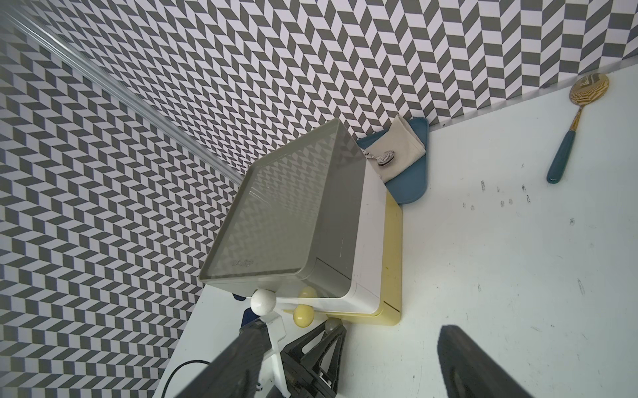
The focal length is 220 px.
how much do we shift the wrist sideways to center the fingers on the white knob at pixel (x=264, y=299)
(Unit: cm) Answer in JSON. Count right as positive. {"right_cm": -8.0}
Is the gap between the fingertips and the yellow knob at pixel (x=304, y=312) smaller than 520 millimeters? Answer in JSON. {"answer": true}
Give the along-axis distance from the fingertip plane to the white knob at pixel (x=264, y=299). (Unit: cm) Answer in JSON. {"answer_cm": 11.7}
